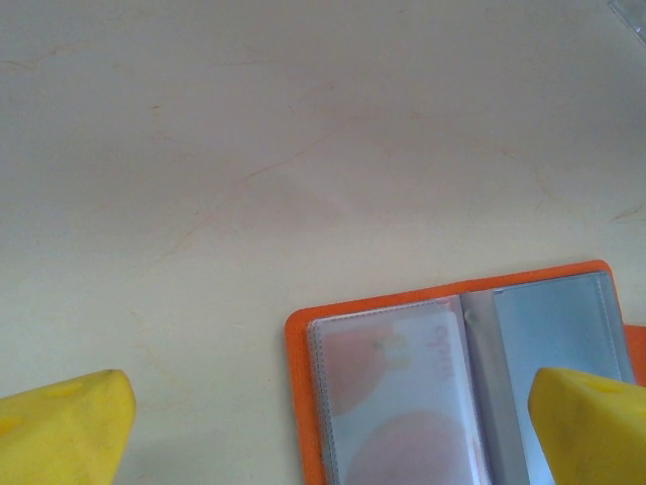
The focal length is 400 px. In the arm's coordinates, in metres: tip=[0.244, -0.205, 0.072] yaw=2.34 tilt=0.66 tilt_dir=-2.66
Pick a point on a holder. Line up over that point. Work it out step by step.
Holder: pixel (295, 343)
Where the gripper would land: (299, 363)
Offset right in the picture ≈ -0.002 m
Offset up in the picture ≈ 0.007 m
Picture right, in the arm's axes = (cos(yaw), sin(yaw)) = (cos(2.34), sin(2.34)) = (-0.696, 0.718)
Picture up, in the arm's axes = (-sin(yaw), cos(yaw)) = (-0.718, -0.696)
Move = offset right × picture right + offset up × picture up = -0.002 × (-0.696, 0.718) + 0.007 × (-0.718, -0.696) = (-0.004, -0.006) m
Goal = tip + move = (0.244, -0.205) + (-0.004, -0.006) = (0.240, -0.211) m
Distance to move = √((-0.004)² + (-0.006)²) = 0.007 m
Already lined up (within 0.02 m)? 0.007 < 0.02, so yes
